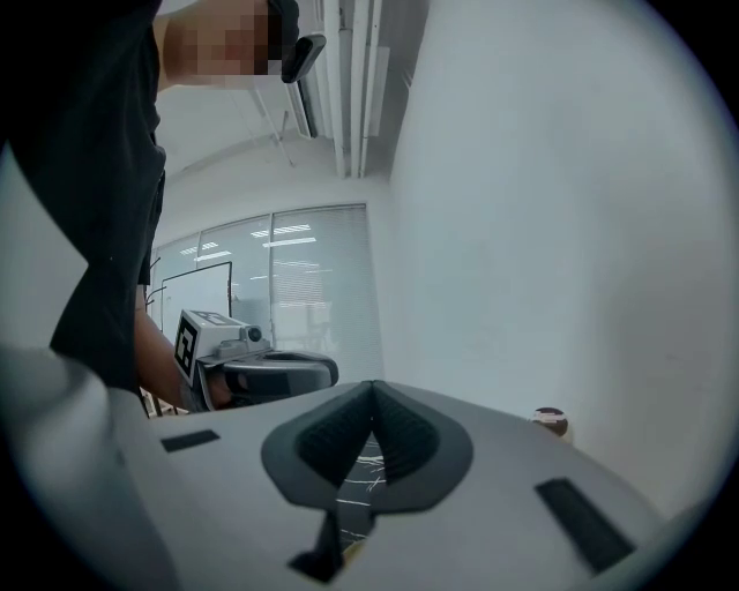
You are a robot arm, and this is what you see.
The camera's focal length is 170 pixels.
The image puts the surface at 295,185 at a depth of 5.9 feet.
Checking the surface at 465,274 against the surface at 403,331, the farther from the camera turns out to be the surface at 403,331.
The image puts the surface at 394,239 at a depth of 6.0 feet.
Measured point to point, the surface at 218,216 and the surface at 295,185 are 3.5 feet apart.
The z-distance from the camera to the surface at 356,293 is 5.8 feet.
